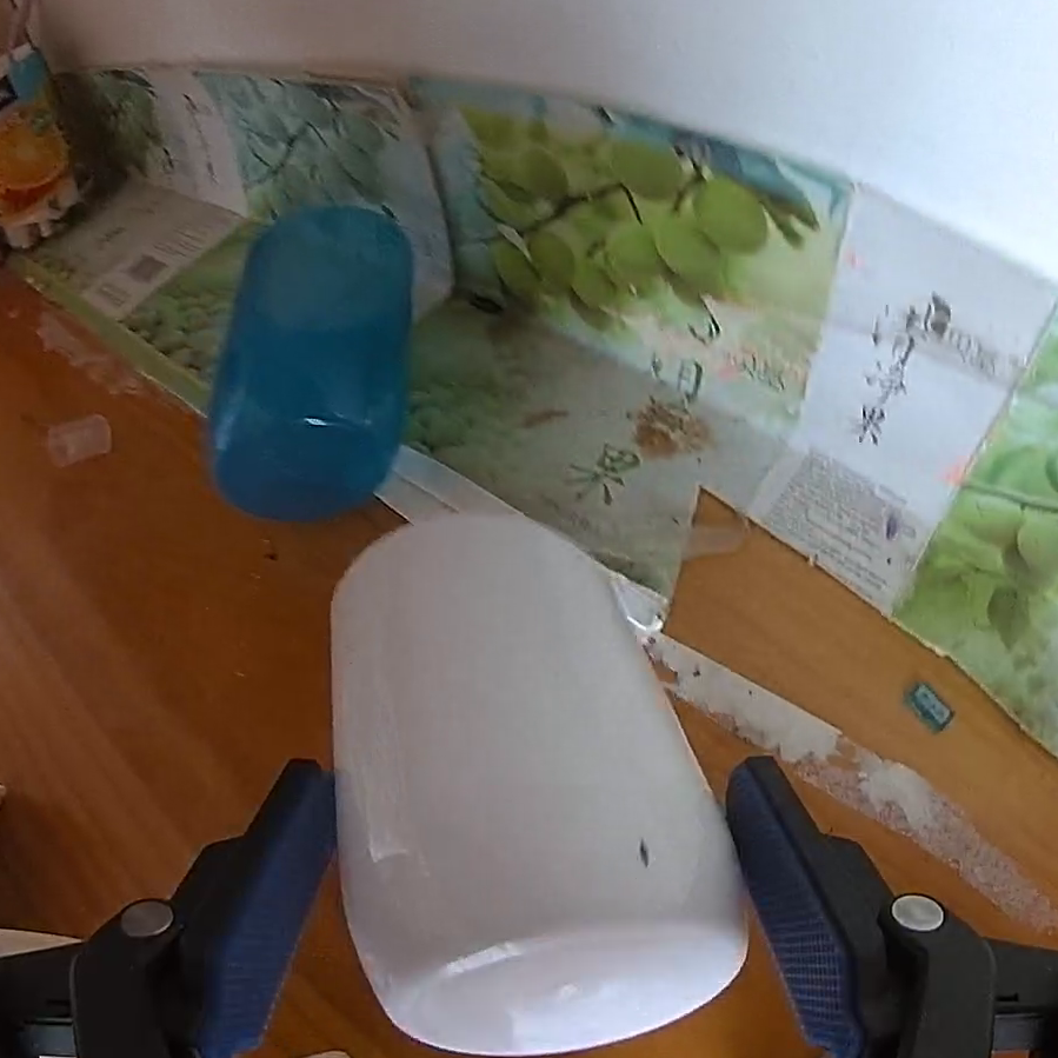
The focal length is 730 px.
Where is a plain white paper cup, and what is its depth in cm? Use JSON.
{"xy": [539, 872], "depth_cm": 8.6}
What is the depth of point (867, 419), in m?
0.206
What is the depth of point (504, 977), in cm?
8.3
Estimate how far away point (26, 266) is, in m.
0.366
